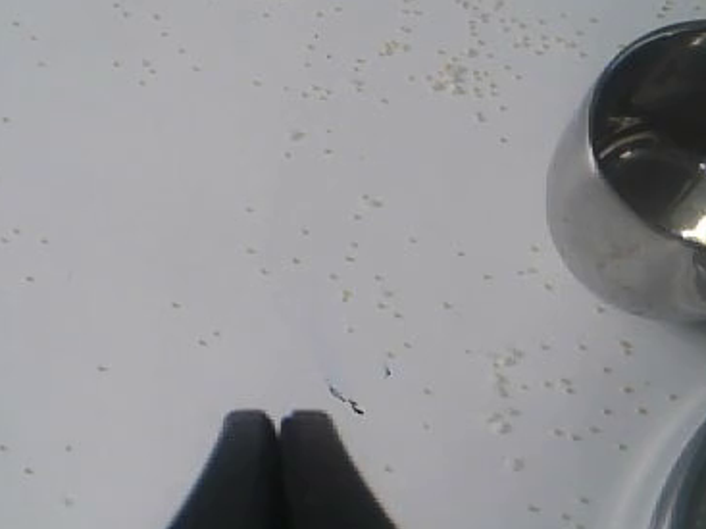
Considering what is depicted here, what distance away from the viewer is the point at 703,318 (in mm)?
299

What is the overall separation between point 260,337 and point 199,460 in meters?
0.045

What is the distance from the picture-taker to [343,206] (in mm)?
336

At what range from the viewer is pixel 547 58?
35.1 centimetres

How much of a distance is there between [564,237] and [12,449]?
19.1 cm

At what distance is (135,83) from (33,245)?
0.073 meters

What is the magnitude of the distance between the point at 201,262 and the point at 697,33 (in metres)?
0.171

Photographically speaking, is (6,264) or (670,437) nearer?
(670,437)

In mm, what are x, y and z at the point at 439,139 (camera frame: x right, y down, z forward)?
(31, -45, 342)

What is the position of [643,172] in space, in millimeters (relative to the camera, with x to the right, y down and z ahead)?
(94, -30, 321)

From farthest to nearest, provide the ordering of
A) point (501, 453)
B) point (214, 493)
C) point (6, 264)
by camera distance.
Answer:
1. point (6, 264)
2. point (501, 453)
3. point (214, 493)

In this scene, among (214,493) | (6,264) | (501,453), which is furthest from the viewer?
(6,264)

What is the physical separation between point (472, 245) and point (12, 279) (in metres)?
0.163

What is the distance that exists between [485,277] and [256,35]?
0.128 meters

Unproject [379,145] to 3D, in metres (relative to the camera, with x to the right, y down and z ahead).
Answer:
(0.010, -0.043, 0.343)

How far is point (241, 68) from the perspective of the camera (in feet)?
1.168

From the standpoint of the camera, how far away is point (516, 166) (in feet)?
1.111

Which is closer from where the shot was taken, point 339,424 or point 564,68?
point 339,424

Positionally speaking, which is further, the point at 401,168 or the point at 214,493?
the point at 401,168

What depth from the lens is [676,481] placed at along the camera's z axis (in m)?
0.294

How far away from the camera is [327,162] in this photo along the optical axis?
13.44 inches

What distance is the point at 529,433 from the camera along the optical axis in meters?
0.309

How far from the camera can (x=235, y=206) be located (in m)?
0.337
